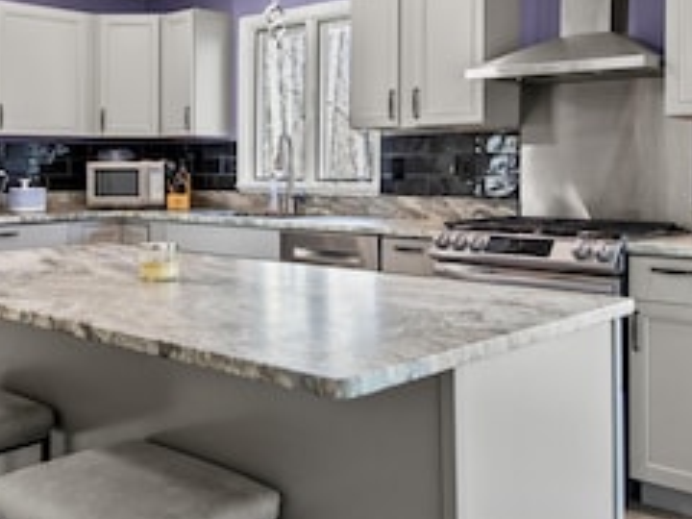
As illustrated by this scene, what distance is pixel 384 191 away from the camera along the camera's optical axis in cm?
494

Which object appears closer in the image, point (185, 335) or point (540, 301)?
point (185, 335)

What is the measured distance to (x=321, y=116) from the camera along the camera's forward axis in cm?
521

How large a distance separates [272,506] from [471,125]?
2721 mm

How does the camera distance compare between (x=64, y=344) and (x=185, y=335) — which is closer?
(x=185, y=335)

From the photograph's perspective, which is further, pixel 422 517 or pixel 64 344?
pixel 64 344

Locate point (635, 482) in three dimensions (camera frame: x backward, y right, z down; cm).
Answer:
(-351, 102, 79)

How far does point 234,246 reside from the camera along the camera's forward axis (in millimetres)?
4733

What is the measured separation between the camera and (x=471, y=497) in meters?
1.58

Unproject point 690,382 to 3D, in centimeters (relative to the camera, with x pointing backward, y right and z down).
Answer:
(-327, 114, 40)

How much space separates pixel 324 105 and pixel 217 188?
1012 mm

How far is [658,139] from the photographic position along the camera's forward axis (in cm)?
391

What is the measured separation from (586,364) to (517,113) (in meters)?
2.48

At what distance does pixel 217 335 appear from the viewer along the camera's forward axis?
1609 millimetres

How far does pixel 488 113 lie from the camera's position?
13.5 feet

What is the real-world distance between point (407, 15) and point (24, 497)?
316 cm

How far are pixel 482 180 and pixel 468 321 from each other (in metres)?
2.85

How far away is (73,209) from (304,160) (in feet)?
5.20

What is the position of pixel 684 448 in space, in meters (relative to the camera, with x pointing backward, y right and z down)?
(-3.32, 1.13, 0.63)

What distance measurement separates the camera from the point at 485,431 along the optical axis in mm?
1614

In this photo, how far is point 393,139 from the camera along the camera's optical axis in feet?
16.0
